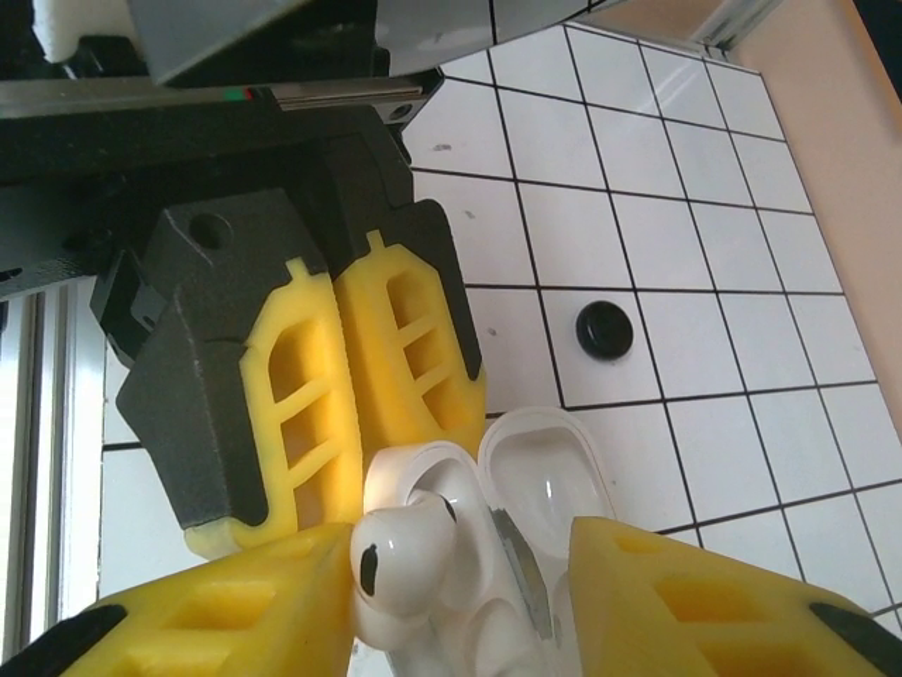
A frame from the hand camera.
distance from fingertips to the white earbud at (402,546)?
Close to 1.6 centimeters.
